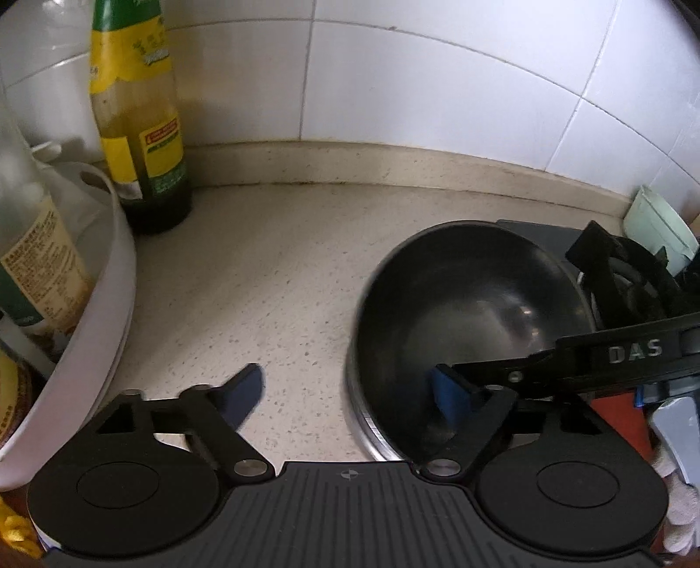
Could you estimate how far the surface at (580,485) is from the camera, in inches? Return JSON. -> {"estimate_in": 1.8}
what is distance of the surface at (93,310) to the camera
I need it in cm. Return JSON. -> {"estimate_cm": 13.7}
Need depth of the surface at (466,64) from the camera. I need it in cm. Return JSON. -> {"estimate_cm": 23.9}
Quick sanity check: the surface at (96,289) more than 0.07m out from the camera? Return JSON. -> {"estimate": true}
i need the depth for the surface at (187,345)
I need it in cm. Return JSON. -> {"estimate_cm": 19.5}
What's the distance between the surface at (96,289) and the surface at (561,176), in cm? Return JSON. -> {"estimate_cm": 52.0}
